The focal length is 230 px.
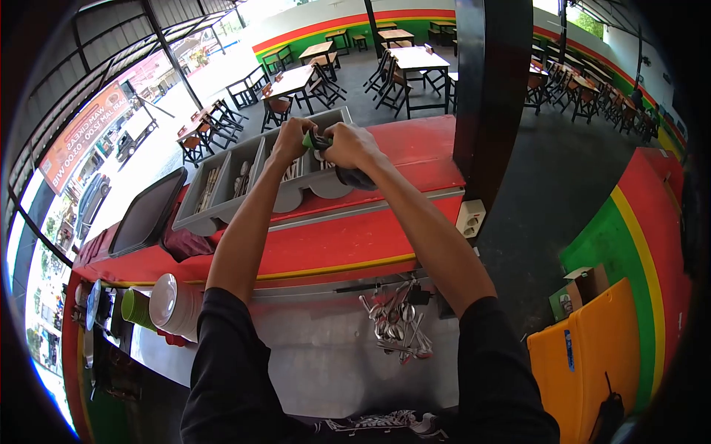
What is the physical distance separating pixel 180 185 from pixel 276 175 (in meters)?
0.654

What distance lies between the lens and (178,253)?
57.1 centimetres

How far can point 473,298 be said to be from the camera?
0.235m

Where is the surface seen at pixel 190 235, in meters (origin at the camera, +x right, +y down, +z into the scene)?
(-0.465, 0.038, 0.527)

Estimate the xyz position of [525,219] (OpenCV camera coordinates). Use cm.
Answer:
(143.6, -3.0, 149.5)

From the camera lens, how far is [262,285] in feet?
2.659

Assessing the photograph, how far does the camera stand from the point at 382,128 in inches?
24.44

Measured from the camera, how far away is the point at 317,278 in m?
0.761

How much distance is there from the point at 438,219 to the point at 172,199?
85.6 cm

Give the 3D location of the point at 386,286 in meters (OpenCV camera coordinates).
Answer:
(0.113, 0.221, 0.755)

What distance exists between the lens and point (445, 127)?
55.8 cm

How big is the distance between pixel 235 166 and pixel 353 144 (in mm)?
403

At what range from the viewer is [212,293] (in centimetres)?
23.9

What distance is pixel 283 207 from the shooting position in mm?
471

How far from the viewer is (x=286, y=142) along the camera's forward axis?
0.383 m
